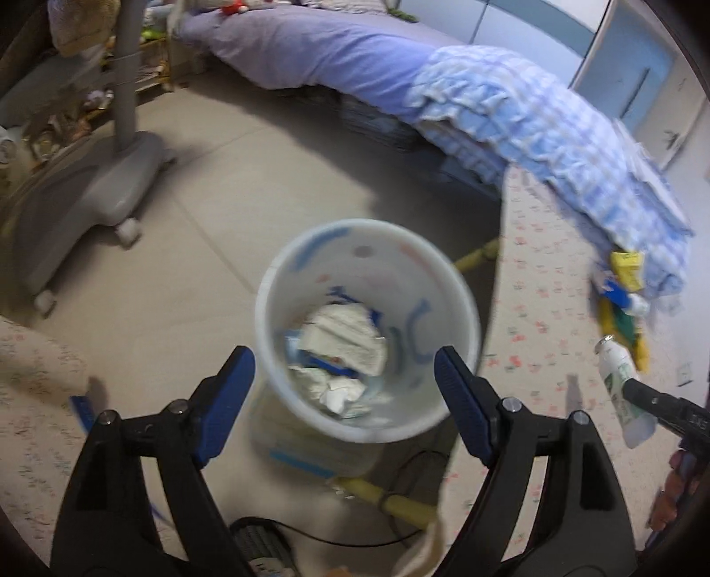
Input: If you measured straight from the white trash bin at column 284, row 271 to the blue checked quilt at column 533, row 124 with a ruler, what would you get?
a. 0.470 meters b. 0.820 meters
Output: a
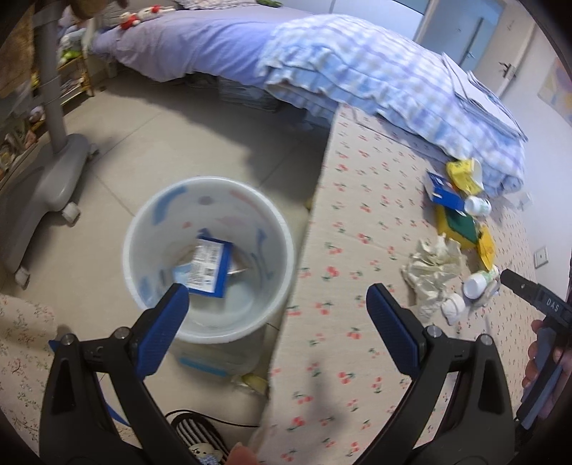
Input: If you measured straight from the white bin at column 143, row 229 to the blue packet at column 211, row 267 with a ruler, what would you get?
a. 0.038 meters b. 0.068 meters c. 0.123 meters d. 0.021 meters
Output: c
